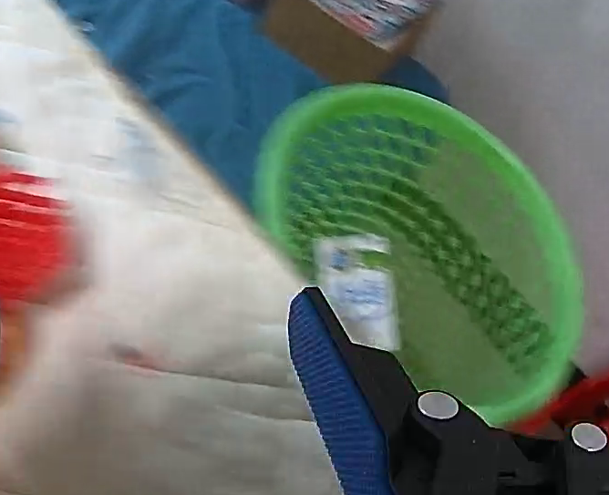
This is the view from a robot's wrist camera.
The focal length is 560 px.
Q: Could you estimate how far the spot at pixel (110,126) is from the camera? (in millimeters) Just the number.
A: 270
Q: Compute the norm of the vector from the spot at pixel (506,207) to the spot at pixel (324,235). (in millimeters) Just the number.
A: 181
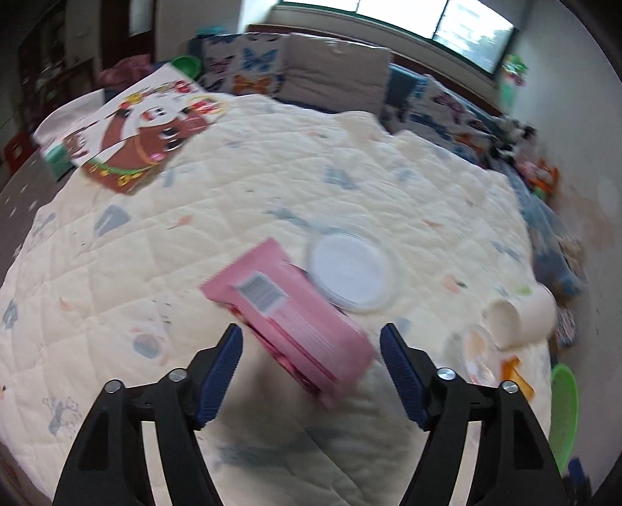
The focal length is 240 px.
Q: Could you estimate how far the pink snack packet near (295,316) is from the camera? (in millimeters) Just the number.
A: 154
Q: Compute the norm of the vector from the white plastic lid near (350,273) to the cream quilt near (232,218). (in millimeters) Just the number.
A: 126
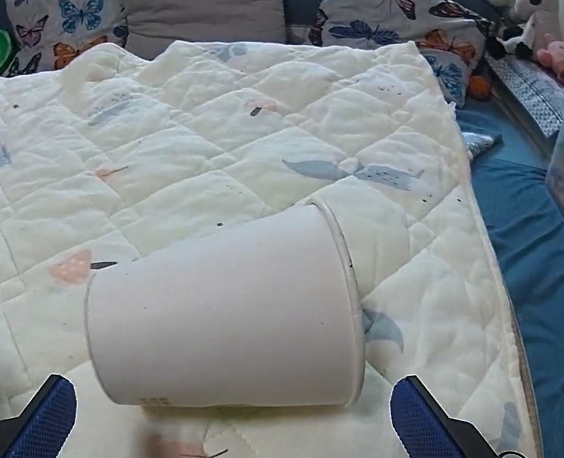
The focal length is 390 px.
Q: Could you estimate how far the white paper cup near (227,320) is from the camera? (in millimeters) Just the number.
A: 111
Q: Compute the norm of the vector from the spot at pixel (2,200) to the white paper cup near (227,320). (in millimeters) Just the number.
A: 222
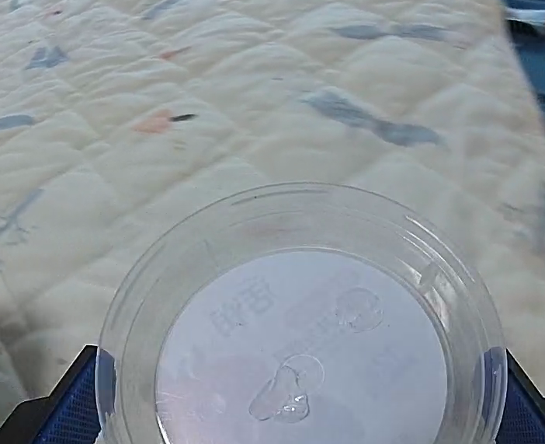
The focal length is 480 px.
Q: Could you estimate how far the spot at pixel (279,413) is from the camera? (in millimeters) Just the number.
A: 105
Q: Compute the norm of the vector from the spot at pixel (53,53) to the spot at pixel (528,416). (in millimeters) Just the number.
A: 437
